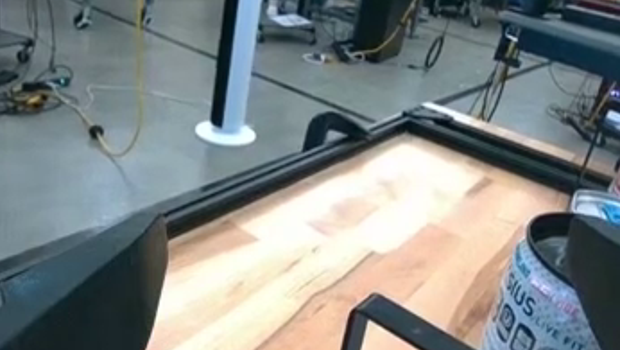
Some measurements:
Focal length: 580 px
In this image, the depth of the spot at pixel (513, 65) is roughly 4 feet.
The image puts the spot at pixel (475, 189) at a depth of 2 feet.
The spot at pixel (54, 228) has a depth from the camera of 6 feet.
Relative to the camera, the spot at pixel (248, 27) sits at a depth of 8 feet.
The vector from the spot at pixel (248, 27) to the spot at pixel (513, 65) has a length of 5 feet.
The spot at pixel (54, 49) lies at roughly 11 feet from the camera.
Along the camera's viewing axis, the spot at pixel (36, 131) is 8 feet out.
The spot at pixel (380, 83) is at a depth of 12 feet.
